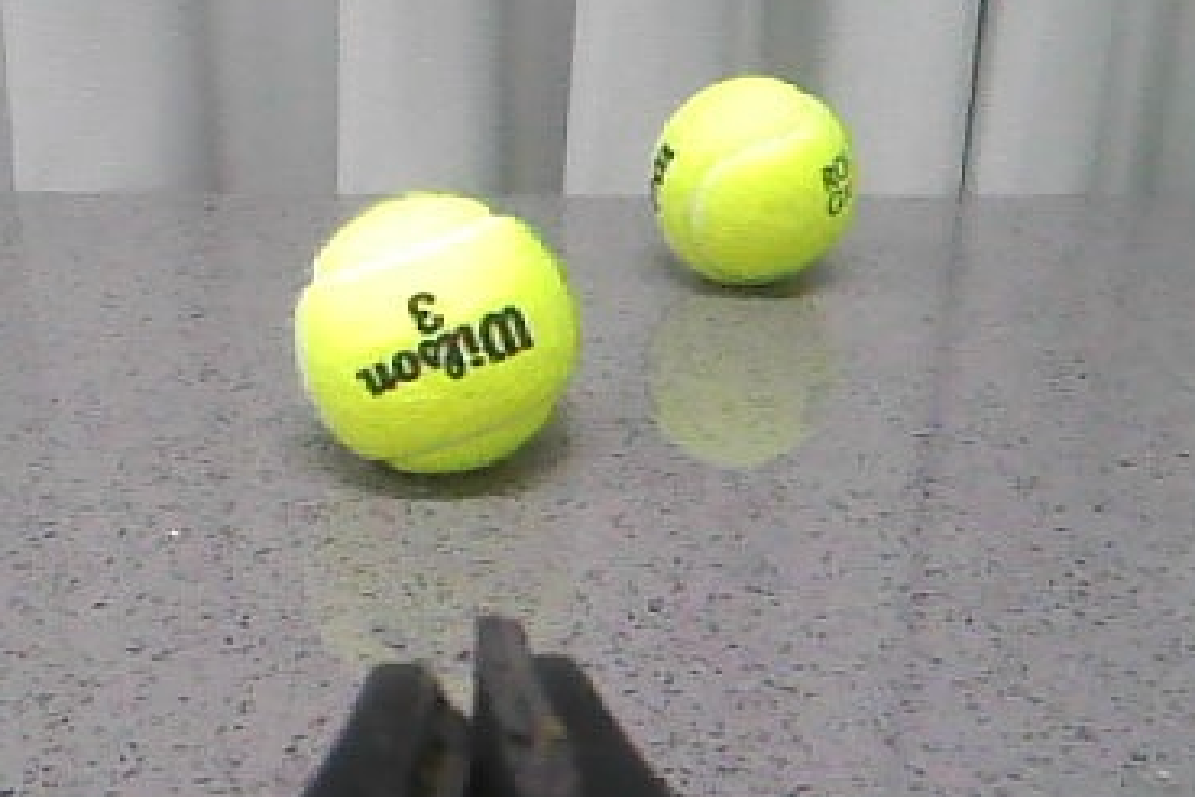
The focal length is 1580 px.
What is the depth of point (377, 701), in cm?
11.5
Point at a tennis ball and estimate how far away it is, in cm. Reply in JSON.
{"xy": [438, 312], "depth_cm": 37.5}
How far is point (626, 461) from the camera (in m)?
0.417
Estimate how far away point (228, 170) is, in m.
0.692
